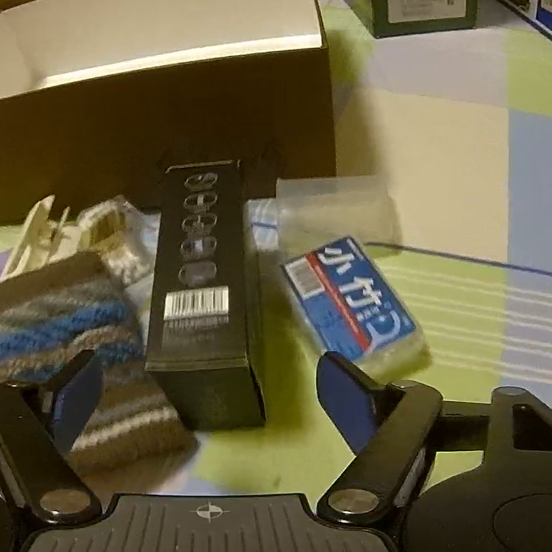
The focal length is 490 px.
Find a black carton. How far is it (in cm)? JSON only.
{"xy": [204, 326], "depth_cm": 20.7}
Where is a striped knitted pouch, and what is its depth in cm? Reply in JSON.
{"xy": [37, 320], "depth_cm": 27.2}
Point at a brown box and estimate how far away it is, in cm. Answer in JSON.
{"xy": [102, 80], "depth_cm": 28.8}
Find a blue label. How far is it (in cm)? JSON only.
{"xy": [349, 305], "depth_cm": 25.4}
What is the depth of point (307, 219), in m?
0.308
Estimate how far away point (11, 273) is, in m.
0.332
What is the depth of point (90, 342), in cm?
27.1
